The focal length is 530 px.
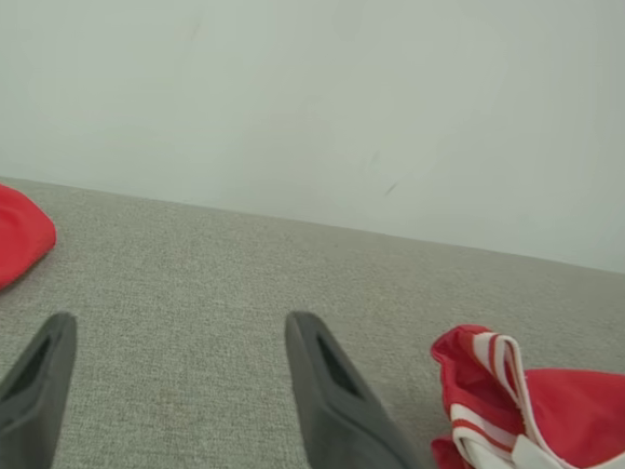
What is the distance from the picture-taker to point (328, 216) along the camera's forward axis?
0.663m

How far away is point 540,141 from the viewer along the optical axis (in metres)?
0.687

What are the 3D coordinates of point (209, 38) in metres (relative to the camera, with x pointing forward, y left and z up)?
(0.553, 0.106, 0.201)

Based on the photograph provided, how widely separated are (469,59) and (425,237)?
0.663 ft

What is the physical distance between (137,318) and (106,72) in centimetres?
37.6

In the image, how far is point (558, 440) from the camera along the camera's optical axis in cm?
23.3

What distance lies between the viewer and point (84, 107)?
543mm

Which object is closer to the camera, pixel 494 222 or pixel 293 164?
pixel 293 164

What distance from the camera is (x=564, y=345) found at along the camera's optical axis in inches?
14.52

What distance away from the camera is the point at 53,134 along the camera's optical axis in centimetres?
54.3

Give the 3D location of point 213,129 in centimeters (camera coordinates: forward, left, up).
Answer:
(58.8, 11.0, 11.8)

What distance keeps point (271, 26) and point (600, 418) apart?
46.1 cm

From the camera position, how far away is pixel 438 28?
1.991 feet

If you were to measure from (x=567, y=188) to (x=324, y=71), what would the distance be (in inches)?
13.25

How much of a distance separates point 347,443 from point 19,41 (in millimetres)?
573

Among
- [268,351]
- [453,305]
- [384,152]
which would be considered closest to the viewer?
[268,351]

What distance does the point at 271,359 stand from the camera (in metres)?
0.258

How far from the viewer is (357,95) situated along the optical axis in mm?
614

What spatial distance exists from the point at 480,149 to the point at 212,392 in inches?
20.84

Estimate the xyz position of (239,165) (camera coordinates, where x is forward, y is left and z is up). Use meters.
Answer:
(0.611, 0.085, 0.079)

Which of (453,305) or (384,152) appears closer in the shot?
(453,305)

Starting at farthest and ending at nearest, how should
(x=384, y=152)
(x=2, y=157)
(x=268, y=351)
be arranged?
(x=384, y=152) → (x=2, y=157) → (x=268, y=351)

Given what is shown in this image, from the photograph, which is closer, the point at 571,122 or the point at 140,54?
the point at 140,54
